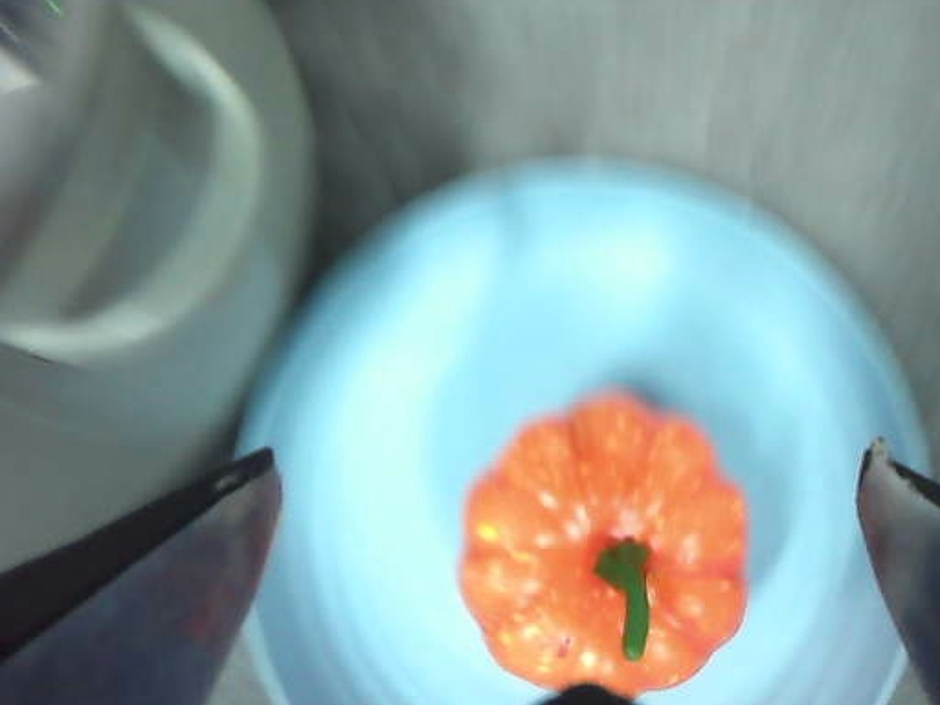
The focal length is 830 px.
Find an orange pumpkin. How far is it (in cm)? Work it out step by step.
Location: (604, 525)
Edges: (604, 397), (604, 685)
Size in the image = 685 - 397 = 288 px
Real size ≈ 7.1 cm
Depth = focal length * real size / size in the image = 830 * 7.1 / 288 = 20.5 cm
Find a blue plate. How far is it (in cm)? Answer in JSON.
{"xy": [540, 285], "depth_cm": 28.1}
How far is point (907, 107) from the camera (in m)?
0.292
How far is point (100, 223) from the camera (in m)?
0.172
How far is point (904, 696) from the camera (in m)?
0.244
